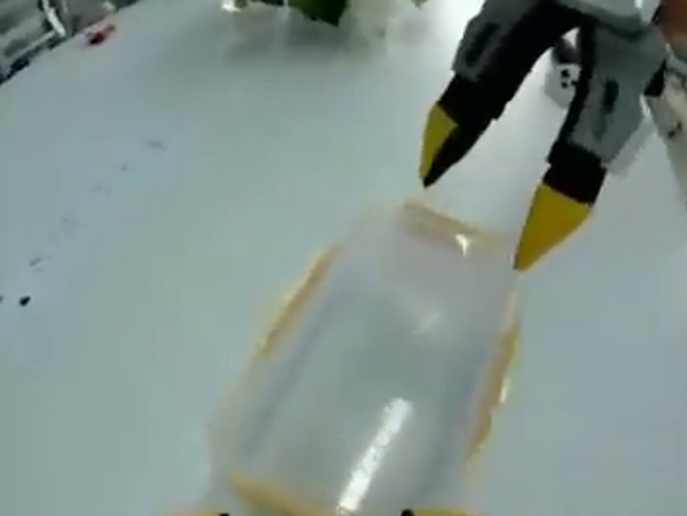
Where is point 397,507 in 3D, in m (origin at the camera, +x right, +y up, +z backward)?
(0.033, -0.140, -0.204)

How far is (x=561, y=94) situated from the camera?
513mm

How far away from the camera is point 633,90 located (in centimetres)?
12.9

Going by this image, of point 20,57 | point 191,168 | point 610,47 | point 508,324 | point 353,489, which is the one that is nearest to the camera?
point 610,47

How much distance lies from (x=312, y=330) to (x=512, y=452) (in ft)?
0.514

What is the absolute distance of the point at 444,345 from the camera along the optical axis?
0.272 m

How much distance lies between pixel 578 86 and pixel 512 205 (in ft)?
0.752

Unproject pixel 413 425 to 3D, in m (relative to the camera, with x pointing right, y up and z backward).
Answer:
(0.044, -0.101, -0.236)

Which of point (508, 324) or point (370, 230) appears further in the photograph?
point (370, 230)

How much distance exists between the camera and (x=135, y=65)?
559 mm

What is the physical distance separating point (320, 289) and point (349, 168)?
14.0 cm

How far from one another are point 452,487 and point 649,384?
0.640 ft

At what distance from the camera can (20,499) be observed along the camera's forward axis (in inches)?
7.00

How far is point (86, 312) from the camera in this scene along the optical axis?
10.81 inches

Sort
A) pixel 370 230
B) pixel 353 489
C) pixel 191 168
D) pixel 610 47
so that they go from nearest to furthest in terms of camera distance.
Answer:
pixel 610 47
pixel 353 489
pixel 370 230
pixel 191 168

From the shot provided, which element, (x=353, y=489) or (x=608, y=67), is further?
(x=353, y=489)

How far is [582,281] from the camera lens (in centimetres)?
31.7

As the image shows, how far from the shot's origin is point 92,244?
1.044 feet

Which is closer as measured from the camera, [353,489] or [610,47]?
[610,47]

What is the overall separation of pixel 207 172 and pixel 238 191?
0.047 metres

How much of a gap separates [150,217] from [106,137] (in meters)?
0.180

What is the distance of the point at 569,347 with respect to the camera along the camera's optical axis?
0.906ft

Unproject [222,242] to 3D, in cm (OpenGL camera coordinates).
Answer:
(-9.6, 1.4, -32.1)
